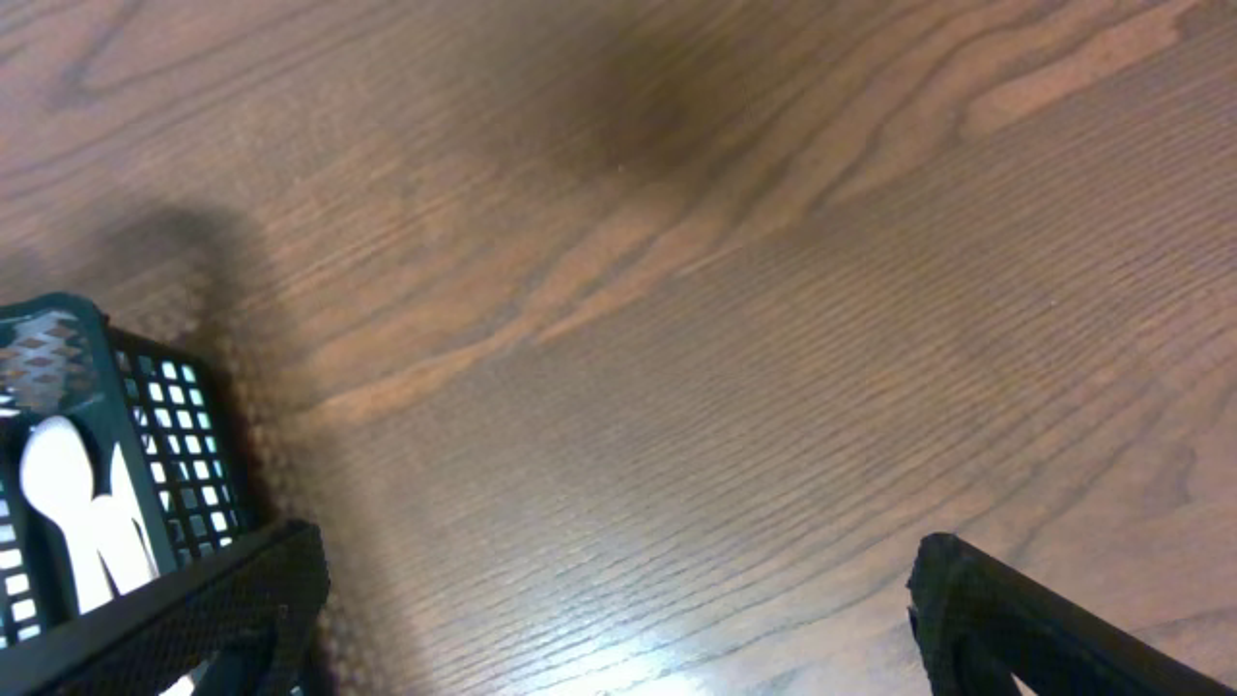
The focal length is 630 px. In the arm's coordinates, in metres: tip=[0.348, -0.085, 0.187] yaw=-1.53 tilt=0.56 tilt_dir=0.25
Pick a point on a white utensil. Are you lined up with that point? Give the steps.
White utensil: pixel (58, 476)
Spot straight below the gripper: (669, 471)
Error right in the image ≈ -0.301 m
Error up in the image ≈ -0.007 m
Image right, in the arm's axes = (cos(yaw), sin(yaw)) = (cos(-1.53), sin(-1.53)) = (0.041, -0.999)
Image up, in the arm's axes = (-sin(yaw), cos(yaw)) = (0.999, 0.041)
Move = error right × image right + error up × image up = -0.301 × (0.041, -0.999) + (-0.007) × (0.999, 0.041) = (-0.019, 0.300) m
Target = tip + move = (0.348, -0.085) + (-0.019, 0.300) = (0.329, 0.215) m
Length of the move = √((-0.019)² + 0.300²) = 0.301 m
Lined up (within 0.02 m)? 0.301 ≥ 0.02, so no
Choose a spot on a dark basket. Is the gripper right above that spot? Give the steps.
Dark basket: pixel (122, 403)
Spot straight below the gripper: (669, 471)
Error right in the image ≈ -0.205 m
Error up in the image ≈ 0.028 m
Image right, in the arm's axes = (cos(yaw), sin(yaw)) = (cos(-1.53), sin(-1.53)) = (0.041, -0.999)
Image up, in the arm's axes = (-sin(yaw), cos(yaw)) = (0.999, 0.041)
Move = error right × image right + error up × image up = -0.205 × (0.041, -0.999) + 0.028 × (0.999, 0.041) = (0.020, 0.206) m
Target = tip + move = (0.348, -0.085) + (0.020, 0.206) = (0.368, 0.121) m
Length of the move = √(0.020² + 0.206²) = 0.207 m
Lined up (within 0.02 m)? 0.207 ≥ 0.02, so no
